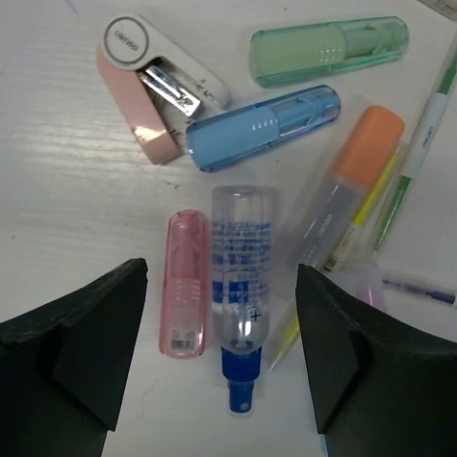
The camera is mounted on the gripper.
Ignore everything else; how wide is the pink marker at x=186, y=276 (cm)? Around 2.5 centimeters.
What's the distance from my viewpoint to the green marker at x=431, y=117 (cm)? Around 21.2 centimeters.
Judging by the image, how wide do you think the blue-capped marker at x=221, y=139 is (cm)? Around 2.4 centimeters.
how long is the thing, the blue-capped marker at x=221, y=139
(Unit: cm) Around 8.4 centimeters.
Depth to the blue-capped marker at x=221, y=139, please. (Unit: cm) Around 19.6 centimeters.
Please tell me how long the pink marker at x=186, y=276 is. (Unit: cm) Around 8.3 centimeters.
How far is the orange marker at x=371, y=144 from where the picture was taken (cm)? Around 19.8 centimeters.
depth of the pink marker at x=186, y=276
(Unit: cm) Around 21.0 centimeters.
